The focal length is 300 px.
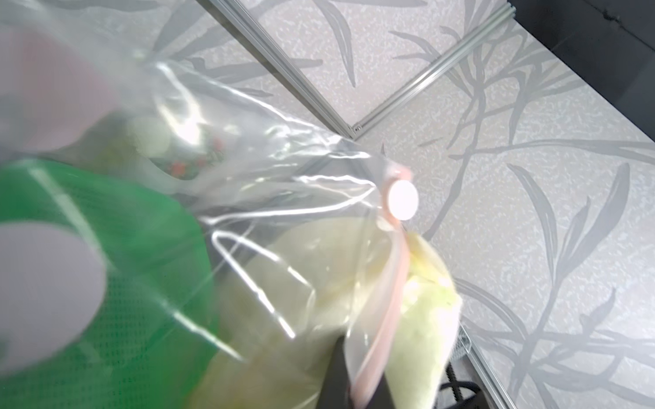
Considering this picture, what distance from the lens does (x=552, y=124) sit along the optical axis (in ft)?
2.213

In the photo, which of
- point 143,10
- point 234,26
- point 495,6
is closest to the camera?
point 143,10

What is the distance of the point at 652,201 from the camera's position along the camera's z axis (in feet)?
1.853

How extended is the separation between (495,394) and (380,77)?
0.759m

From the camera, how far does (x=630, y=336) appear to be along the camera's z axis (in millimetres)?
552

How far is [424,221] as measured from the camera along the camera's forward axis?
0.778 meters

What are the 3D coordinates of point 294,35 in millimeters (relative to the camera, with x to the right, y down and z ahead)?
(-62, -317, 577)

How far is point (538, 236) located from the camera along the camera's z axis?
0.653 metres

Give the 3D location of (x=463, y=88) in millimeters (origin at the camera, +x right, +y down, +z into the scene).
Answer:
(393, -313, 791)

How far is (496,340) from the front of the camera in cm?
66.0

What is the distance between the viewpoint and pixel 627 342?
55.3 cm

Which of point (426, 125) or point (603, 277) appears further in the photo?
point (426, 125)

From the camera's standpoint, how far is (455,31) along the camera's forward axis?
760 millimetres

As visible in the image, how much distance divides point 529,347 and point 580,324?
0.115 m

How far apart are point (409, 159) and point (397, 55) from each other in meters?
0.269

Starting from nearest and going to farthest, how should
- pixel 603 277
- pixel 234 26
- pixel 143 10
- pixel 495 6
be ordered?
pixel 143 10 → pixel 234 26 → pixel 603 277 → pixel 495 6

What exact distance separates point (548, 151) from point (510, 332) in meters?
0.418

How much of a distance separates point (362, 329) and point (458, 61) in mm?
931

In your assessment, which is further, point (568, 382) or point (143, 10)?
point (568, 382)

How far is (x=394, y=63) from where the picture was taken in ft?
2.483

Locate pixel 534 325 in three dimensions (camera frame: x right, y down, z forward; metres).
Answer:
(0.464, 0.252, 0.630)

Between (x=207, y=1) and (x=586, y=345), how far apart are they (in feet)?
3.084

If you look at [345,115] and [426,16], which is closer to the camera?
[426,16]
